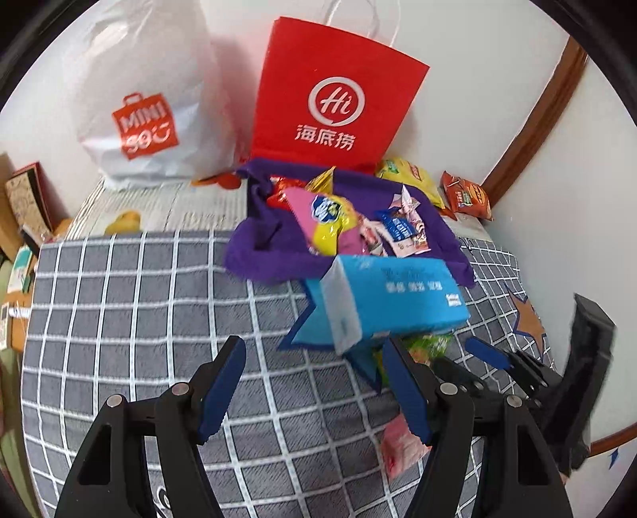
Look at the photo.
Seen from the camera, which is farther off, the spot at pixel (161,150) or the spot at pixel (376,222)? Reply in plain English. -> Of the spot at pixel (161,150) and the spot at pixel (376,222), the more remote from the camera is the spot at pixel (376,222).
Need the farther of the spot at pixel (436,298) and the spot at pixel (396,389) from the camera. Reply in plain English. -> From the camera's viewpoint, the farther of the spot at pixel (436,298) and the spot at pixel (396,389) is the spot at pixel (436,298).
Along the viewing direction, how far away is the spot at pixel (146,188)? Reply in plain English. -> From the lens, the spot at pixel (146,188) is about 30.1 cm away.
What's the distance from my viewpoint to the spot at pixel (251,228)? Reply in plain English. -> Relative to the camera, the spot at pixel (251,228) sits at a depth of 25.2 cm.
